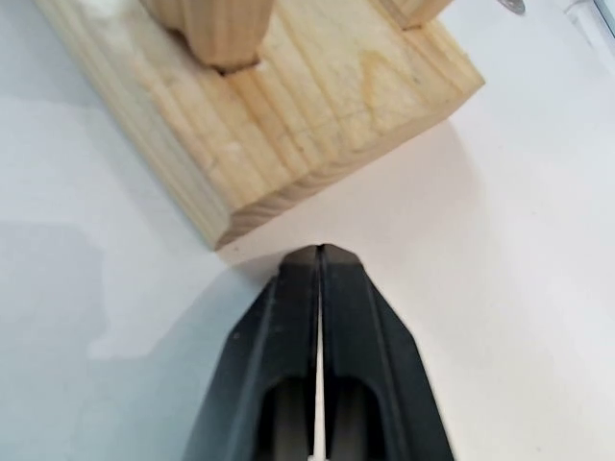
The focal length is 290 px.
Which is nearer to the camera, would you say: the point at (389, 91) or the point at (158, 360)?
Answer: the point at (158, 360)
I want to know how far the point at (101, 309) is from the camera. Measure in millimetres.
Answer: about 73 mm
From this vantage point, how far off is the point at (224, 312), in millimetres?
Answer: about 83 mm
How far does the point at (467, 83) lie from the point of view of this shot, in millimetres?
Answer: about 128 mm
Say the depth of the point at (296, 150). Measure in millimetres.
Answer: about 77 mm
